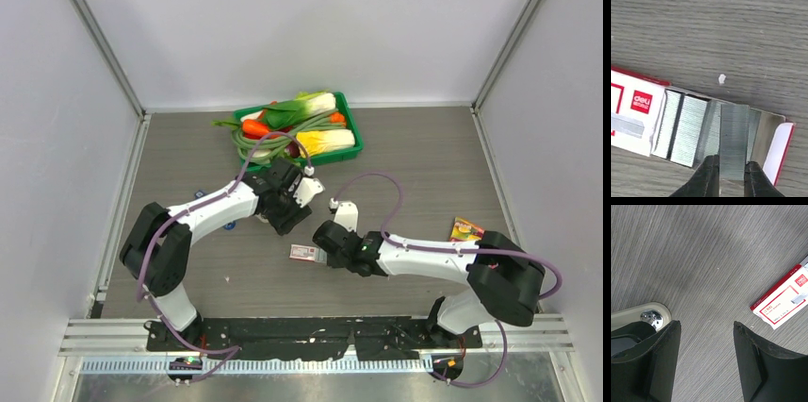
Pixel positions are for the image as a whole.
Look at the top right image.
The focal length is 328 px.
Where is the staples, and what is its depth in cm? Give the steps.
Position in the image: (736, 137)
Edges: (731, 180), (735, 104)
Apparent size = sqrt((735 - 731)**2 + (180 - 104)**2) = 76 px
Real size ~ 3.5 cm
Depth = focal length * real size / apparent size = 328 * 3.5 / 76 = 15.1 cm
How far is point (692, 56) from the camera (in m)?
0.17
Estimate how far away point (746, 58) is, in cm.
16.2
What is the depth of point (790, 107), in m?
0.16
